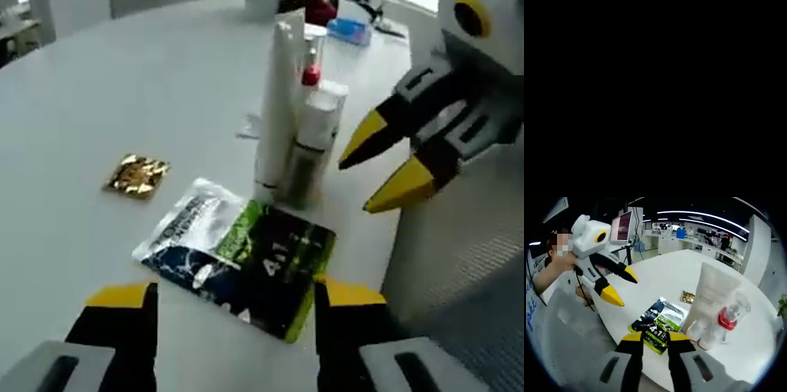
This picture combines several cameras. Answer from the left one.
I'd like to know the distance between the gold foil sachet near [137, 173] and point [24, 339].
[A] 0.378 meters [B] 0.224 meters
[B]
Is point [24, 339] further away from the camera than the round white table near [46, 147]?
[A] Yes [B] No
[B]
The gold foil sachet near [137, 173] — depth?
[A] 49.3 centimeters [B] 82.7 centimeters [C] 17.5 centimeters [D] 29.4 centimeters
[D]
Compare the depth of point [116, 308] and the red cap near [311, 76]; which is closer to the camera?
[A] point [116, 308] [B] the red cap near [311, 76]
[A]
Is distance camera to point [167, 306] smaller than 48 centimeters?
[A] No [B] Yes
[B]
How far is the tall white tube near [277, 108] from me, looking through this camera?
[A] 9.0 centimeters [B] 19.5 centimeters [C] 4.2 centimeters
[B]
